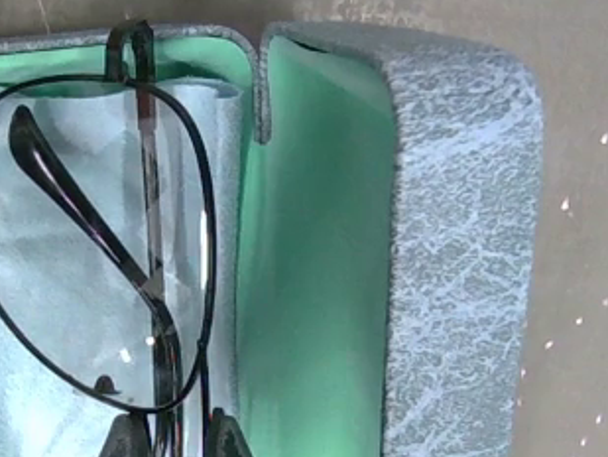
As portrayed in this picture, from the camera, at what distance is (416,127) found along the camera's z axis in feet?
0.292

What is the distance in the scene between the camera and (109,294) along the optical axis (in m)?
0.145

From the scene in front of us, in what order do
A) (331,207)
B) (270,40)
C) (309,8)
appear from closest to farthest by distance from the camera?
(331,207), (270,40), (309,8)

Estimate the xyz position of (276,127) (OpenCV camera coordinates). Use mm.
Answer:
(-5, -17, 132)

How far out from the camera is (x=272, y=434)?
146 mm

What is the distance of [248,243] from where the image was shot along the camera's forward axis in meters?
0.148

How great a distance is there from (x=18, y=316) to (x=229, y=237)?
4.4cm

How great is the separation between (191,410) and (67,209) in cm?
4.9

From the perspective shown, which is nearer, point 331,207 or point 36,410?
point 331,207

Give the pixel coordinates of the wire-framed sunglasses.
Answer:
(91,221)

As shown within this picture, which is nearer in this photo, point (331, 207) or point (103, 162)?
point (331, 207)

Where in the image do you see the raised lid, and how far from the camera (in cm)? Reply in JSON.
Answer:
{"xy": [461, 280], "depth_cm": 9.5}

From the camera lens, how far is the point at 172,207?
0.142 meters

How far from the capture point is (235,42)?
140 mm

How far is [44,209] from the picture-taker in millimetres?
138

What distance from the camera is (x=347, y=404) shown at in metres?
0.108

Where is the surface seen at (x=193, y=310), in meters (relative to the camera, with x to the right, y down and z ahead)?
(-0.022, 0.016, 0.149)

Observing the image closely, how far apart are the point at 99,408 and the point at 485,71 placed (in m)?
0.101

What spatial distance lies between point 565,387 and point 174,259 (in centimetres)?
10.9
